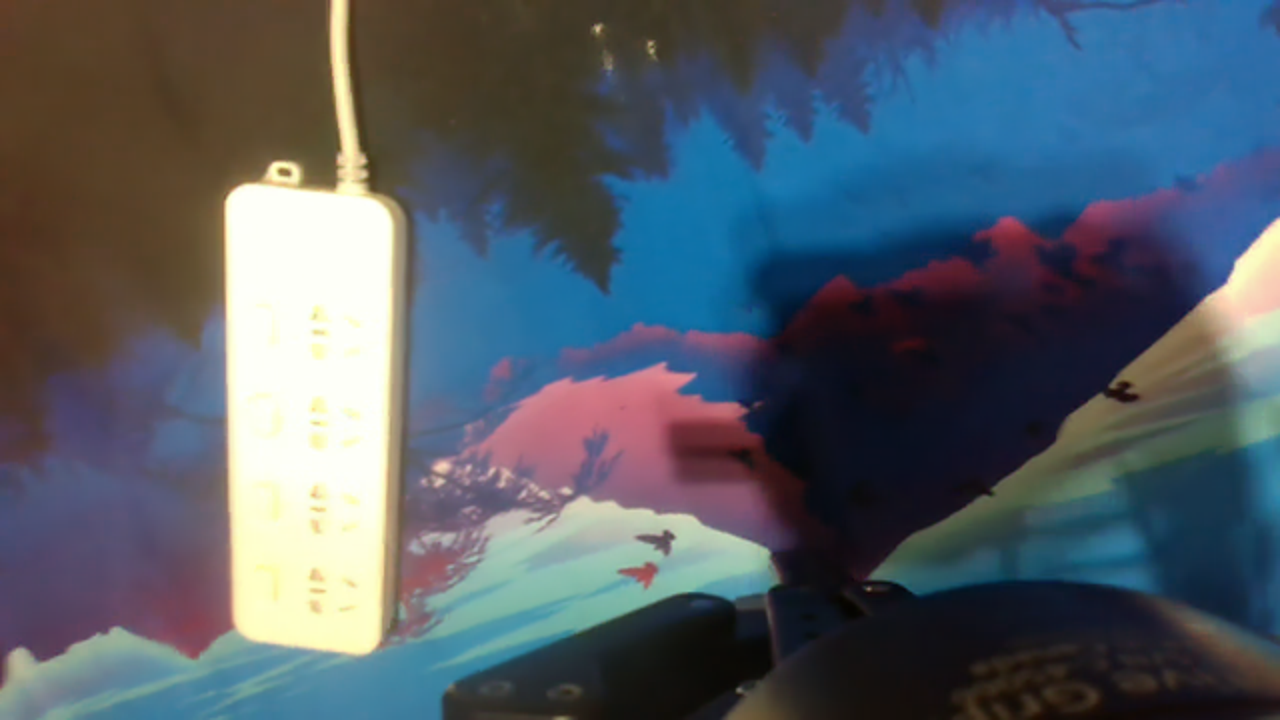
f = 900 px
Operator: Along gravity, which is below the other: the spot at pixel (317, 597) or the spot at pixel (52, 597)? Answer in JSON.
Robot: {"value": "spot at pixel (52, 597)"}
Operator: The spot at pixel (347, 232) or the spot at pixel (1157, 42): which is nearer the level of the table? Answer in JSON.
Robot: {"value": "spot at pixel (1157, 42)"}
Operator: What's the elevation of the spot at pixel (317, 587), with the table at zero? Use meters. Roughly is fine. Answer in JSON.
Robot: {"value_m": 0.03}
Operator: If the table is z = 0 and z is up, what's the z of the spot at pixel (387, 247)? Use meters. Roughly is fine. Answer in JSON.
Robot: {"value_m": 0.03}
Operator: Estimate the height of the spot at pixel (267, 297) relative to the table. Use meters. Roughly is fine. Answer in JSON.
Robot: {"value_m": 0.03}
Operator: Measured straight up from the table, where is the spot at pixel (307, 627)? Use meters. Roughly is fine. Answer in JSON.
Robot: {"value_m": 0.03}
